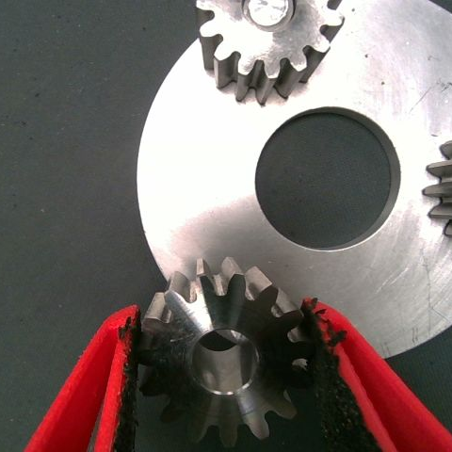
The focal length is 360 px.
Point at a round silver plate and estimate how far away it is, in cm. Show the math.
Position in the image: (404, 68)
Endpoints: (137, 178), (435, 178)
Size in pixels = 435 - 137 = 298 px
Actual size ≈ 10.5 cm
Distance = focal length * actual size / size in pixels = 360 * 10.5 / 298 = 12.7 cm
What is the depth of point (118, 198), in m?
0.140
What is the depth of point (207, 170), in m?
0.131
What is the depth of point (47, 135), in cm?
14.1
